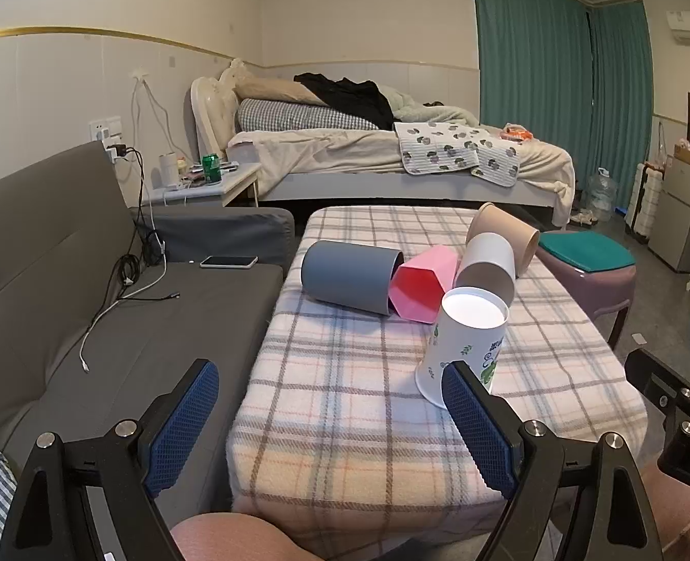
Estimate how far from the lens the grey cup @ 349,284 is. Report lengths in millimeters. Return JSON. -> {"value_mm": 321}
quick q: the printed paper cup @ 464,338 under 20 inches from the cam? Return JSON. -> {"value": true}
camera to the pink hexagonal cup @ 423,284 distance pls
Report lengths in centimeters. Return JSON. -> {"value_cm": 31}
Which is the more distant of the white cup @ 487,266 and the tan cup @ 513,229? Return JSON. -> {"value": "tan cup"}
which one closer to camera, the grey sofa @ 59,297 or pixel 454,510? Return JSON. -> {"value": "pixel 454,510"}
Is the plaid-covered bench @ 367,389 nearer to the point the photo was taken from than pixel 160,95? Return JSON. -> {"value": true}
